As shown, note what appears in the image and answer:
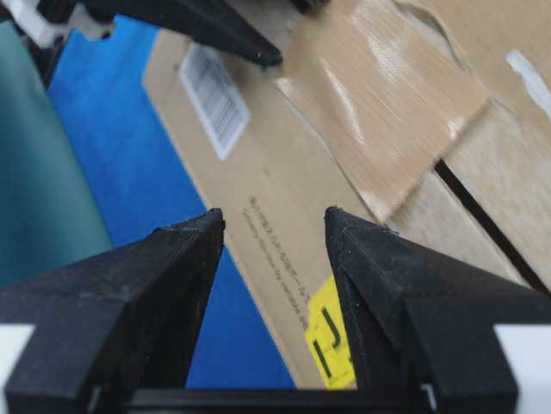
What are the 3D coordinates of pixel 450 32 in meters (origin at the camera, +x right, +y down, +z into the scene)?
(0.055, -0.050, 0.161)

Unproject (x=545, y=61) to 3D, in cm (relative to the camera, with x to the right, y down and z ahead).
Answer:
(7.3, -3.7, 14.1)

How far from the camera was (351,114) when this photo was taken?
18.6cm

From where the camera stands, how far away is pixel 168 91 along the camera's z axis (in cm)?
29.0

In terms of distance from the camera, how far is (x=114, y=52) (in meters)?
0.559

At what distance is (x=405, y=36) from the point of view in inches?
6.78

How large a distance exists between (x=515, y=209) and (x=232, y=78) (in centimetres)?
13.7

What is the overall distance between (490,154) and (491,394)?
0.337 ft

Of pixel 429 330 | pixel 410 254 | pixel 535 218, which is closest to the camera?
pixel 429 330

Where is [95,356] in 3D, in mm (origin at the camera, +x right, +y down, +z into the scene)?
(-20, 18, 63)

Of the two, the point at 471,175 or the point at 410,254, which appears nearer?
the point at 410,254

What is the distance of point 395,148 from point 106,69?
0.466 meters

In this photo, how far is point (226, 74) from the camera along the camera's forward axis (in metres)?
0.243

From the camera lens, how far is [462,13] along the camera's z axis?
0.520 ft

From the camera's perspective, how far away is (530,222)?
5.56 inches

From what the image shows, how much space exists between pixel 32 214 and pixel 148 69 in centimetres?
30.0

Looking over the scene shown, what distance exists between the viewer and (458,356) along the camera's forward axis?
6.5cm

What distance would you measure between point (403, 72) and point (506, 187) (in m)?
0.050

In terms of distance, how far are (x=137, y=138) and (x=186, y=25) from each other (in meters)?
0.334

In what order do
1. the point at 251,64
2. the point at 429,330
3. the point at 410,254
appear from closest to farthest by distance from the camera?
1. the point at 429,330
2. the point at 410,254
3. the point at 251,64

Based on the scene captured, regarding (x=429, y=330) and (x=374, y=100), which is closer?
(x=429, y=330)

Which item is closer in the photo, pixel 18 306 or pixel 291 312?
pixel 18 306

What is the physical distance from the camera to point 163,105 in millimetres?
295
